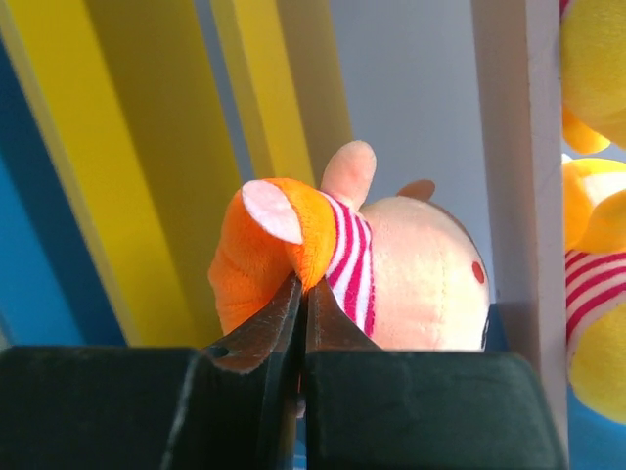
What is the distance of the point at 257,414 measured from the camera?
0.176 feet

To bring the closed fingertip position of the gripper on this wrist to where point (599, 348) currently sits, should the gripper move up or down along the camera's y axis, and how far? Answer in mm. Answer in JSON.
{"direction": "down", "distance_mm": 35}

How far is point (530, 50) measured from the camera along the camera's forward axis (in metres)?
0.15

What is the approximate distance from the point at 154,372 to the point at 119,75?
30.5 centimetres

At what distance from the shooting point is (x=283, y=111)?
0.22 meters

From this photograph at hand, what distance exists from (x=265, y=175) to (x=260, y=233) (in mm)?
72

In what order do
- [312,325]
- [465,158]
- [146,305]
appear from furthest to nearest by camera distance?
[465,158] > [146,305] > [312,325]

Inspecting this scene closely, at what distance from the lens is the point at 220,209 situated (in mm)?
379

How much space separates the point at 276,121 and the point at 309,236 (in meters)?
0.10

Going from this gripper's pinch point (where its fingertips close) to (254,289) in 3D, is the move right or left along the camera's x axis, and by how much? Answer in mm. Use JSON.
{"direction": "left", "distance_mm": 19}

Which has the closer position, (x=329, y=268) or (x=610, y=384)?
(x=329, y=268)

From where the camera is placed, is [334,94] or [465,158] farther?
[465,158]

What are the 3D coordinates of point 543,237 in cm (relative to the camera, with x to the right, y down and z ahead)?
(10.2, 0.2, 17.4)

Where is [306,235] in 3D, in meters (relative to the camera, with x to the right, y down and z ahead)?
(-0.005, 0.001, 0.133)

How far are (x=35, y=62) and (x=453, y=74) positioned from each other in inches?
14.37

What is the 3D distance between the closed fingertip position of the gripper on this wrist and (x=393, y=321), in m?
0.04

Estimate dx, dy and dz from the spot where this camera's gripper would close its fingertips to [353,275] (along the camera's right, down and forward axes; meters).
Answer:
(0.019, -0.001, 0.005)

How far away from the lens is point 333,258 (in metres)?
0.14

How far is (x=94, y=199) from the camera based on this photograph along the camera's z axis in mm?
248

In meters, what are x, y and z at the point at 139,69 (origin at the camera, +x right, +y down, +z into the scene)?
(-0.140, -0.127, 0.295)

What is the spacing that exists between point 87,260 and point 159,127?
16.9 cm

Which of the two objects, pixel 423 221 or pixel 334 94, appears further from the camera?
pixel 334 94

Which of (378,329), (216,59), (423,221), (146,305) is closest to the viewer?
(378,329)

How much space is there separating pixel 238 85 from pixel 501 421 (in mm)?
191

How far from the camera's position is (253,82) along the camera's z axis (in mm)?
189

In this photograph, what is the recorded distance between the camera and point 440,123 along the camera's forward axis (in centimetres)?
42.4

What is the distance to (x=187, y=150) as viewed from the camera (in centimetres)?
34.0
